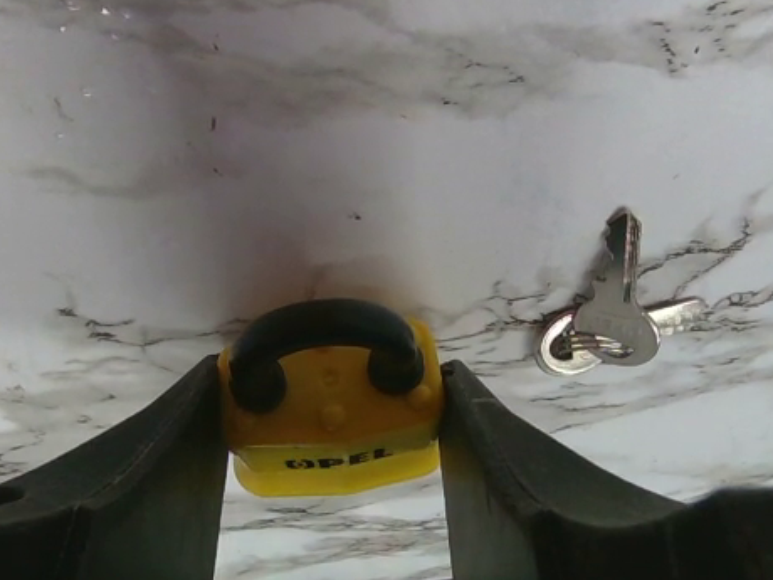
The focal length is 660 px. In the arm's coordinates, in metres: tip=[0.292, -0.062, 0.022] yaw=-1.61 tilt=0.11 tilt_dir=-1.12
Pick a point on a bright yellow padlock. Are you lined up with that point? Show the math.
Bright yellow padlock: at (333, 385)
Where the gripper would land: (337, 371)
Offset right in the picture ≈ -0.002 m
Offset up in the picture ≈ 0.016 m (measured parallel to the ground, though from here the point appears below the landing spot)
Picture right, in the arm's axes = (cos(yaw), sin(yaw)) = (cos(-1.61), sin(-1.61)) = (-0.039, -0.999)
Picture up, in the arm's axes = (-sin(yaw), cos(yaw)) = (0.999, -0.039)
Move = offset right * picture right + offset up * picture up = -0.002 * (-0.039, -0.999) + 0.016 * (0.999, -0.039) = (0.016, 0.001) m
Target = tip + move = (0.292, -0.062) + (0.016, 0.001) = (0.308, -0.061) m
Distance to move = sqrt(0.016^2 + 0.001^2) = 0.016 m
Lined up (within 0.02 m)? 0.016 < 0.02, so yes
